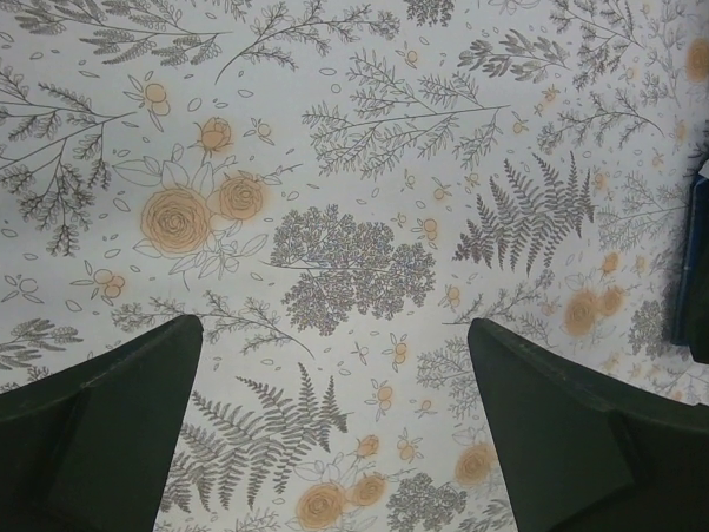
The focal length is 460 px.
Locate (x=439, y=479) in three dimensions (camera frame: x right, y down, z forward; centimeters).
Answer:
(7.4, 18.4, 39.7)

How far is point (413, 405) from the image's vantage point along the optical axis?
1.215 feet

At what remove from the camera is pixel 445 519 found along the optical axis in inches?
16.09

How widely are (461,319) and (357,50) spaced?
0.215m

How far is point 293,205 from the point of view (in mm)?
299

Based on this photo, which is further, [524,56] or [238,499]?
[524,56]

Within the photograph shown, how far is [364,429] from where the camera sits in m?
0.353

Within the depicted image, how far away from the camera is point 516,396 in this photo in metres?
0.113

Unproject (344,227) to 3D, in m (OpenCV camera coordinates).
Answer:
(-0.007, -0.026, 0.317)

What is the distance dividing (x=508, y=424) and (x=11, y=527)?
105mm

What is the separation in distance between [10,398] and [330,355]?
256 mm

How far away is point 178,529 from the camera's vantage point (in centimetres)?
30.1

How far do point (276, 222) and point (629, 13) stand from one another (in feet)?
1.160

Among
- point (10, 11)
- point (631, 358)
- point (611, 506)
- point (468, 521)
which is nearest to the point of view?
point (611, 506)

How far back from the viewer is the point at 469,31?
333mm

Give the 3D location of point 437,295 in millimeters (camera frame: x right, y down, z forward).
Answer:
(64, 23, 361)

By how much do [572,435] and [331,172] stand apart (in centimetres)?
24.5

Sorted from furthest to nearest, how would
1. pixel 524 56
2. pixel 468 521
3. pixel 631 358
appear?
1. pixel 631 358
2. pixel 468 521
3. pixel 524 56

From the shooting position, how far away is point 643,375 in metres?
0.501

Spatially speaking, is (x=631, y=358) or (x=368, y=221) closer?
(x=368, y=221)

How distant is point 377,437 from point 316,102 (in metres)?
0.250

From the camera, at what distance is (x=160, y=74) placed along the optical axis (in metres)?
0.252
